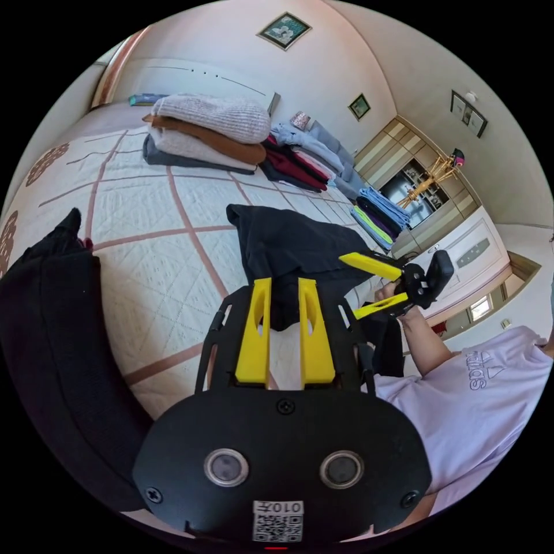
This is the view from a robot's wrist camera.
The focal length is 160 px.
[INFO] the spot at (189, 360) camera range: 18.6 cm.
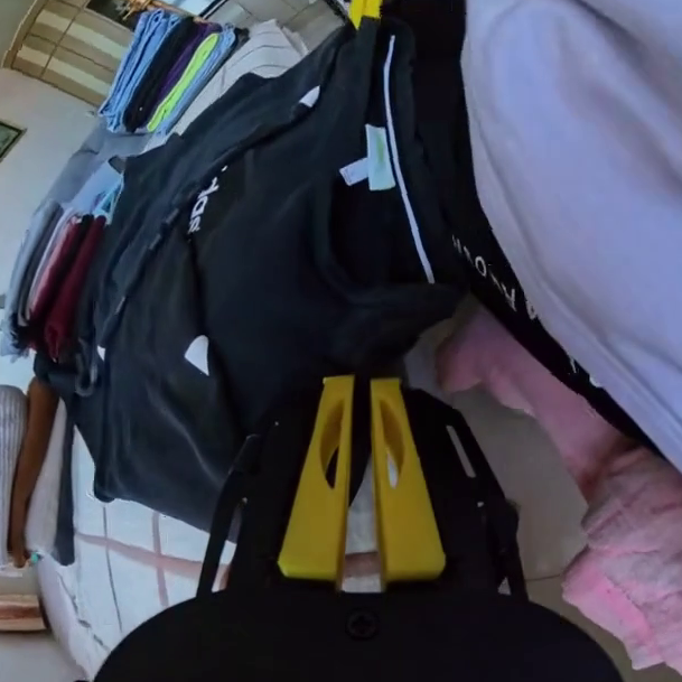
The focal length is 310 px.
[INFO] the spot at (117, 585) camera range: 29.0 cm.
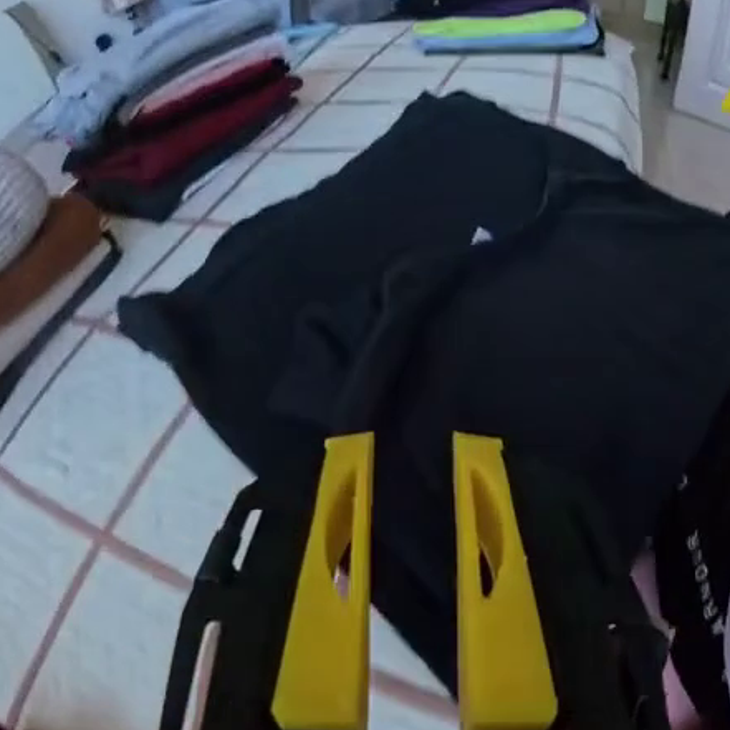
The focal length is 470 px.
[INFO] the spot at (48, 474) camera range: 42.9 cm.
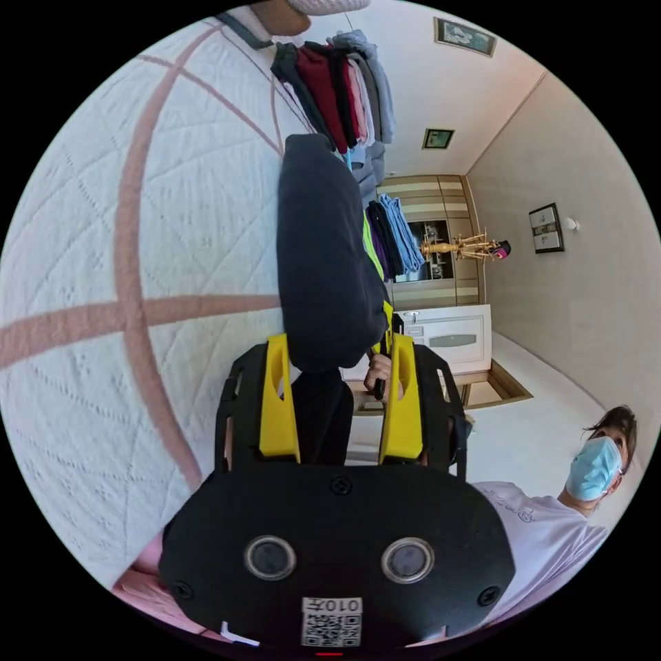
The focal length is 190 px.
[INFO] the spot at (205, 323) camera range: 11.1 cm.
